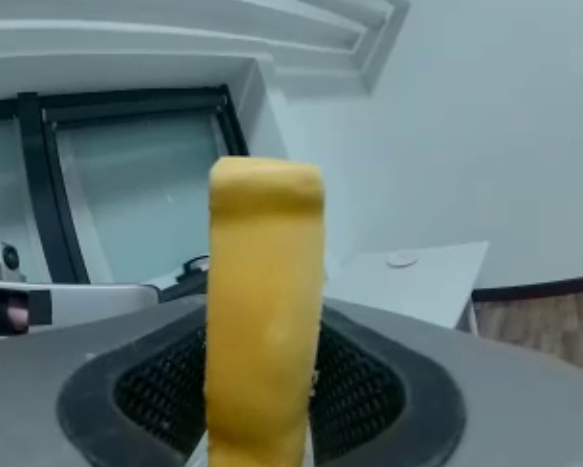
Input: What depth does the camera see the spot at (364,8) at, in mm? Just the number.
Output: 1327
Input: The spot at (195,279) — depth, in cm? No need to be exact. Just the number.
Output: 118
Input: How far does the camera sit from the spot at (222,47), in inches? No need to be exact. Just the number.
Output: 40
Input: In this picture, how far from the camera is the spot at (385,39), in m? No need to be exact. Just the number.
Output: 1.58
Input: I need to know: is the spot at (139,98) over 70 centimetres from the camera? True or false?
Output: True.
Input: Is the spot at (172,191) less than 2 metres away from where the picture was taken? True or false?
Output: True.
